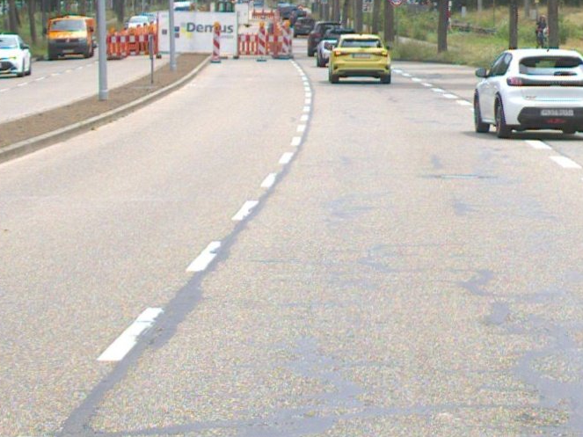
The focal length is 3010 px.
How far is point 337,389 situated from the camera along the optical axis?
1360 cm

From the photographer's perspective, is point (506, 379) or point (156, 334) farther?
point (156, 334)

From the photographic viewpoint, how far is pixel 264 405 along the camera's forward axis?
12.9m

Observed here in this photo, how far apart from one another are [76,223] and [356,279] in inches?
240

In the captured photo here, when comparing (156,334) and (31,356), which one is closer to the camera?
(31,356)

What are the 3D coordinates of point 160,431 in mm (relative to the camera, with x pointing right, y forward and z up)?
(-520, 12066, -838)

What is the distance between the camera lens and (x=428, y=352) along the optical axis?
594 inches

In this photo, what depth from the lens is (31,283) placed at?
63.5 ft

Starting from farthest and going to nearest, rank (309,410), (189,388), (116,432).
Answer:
1. (189,388)
2. (309,410)
3. (116,432)

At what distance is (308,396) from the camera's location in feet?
43.4

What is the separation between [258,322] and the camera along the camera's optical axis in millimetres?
16792

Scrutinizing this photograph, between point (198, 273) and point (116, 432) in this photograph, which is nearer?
point (116, 432)

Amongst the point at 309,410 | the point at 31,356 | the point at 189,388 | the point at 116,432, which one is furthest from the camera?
the point at 31,356

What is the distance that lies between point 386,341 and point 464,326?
1027 millimetres

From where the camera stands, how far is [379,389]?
44.8 ft

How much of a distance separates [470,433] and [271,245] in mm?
11006

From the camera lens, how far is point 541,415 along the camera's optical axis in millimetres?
12601

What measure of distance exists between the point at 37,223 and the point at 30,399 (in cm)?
1229

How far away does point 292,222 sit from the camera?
84.2 ft

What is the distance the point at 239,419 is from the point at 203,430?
1.36 ft

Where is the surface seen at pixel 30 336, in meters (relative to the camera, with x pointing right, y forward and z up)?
(-1.37, 16.01, -0.61)

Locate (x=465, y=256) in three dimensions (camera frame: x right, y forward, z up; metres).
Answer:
(1.27, 22.03, -0.28)

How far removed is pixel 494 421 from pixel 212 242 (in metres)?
10.9
